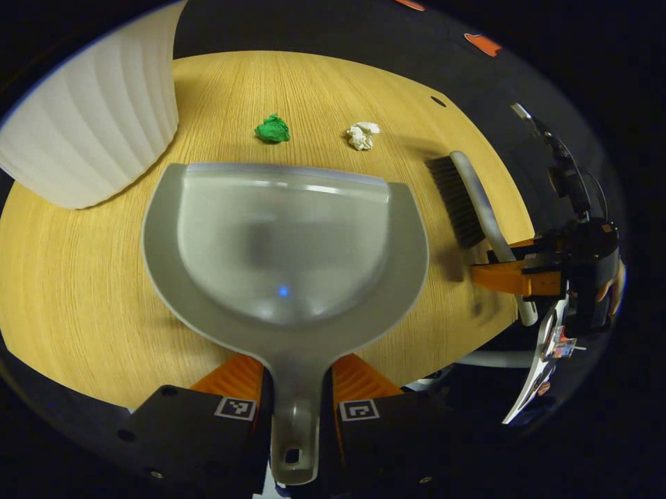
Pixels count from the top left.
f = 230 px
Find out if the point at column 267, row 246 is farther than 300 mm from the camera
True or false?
false
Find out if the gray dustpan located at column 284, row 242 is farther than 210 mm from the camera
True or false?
false
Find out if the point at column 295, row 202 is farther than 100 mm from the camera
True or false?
true
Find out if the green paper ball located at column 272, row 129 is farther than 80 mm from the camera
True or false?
true
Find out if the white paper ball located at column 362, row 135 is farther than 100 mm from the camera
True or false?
true
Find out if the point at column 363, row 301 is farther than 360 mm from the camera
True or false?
false
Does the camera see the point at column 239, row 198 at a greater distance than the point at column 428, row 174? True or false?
false
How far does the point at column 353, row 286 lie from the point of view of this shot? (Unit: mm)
The point at column 353, row 286 sits about 157 mm away.
